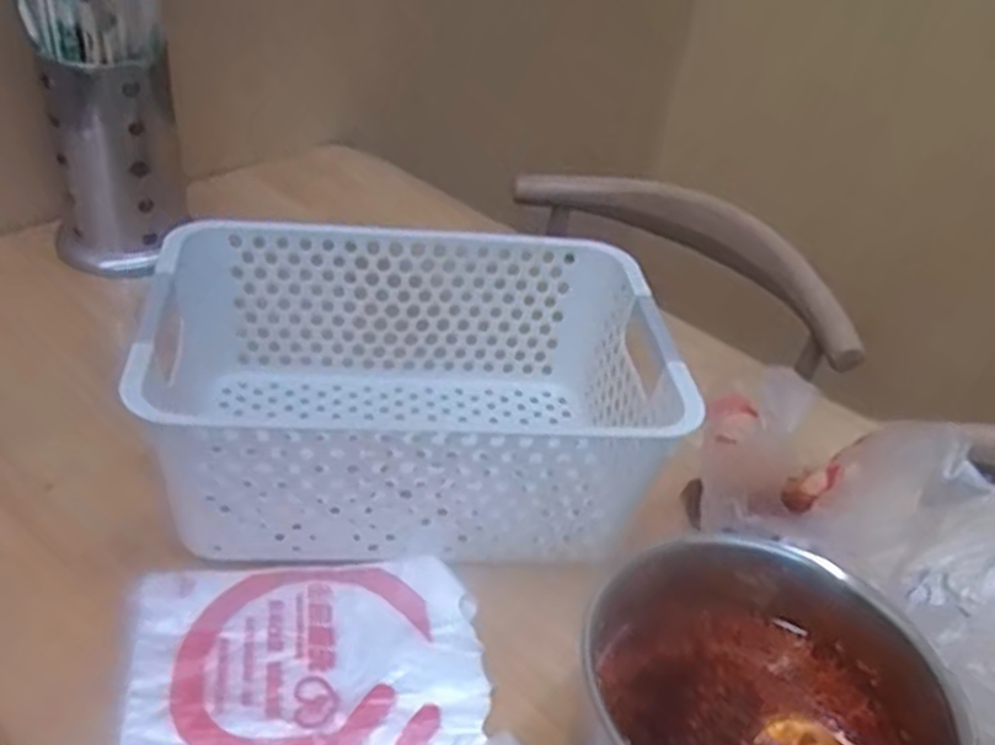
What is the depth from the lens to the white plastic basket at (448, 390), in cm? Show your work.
Edge pixels: (120, 397), (704, 401)
True span across the line of sight ≈ 36.5 cm
Span in the image = √((704 − 120)² + (401 − 397)²) = 584 px
Focal length ≈ 880 px
Distance from the camera = focal length × true span / span in the image = 880 × 36.5 / 584 = 55.0 cm
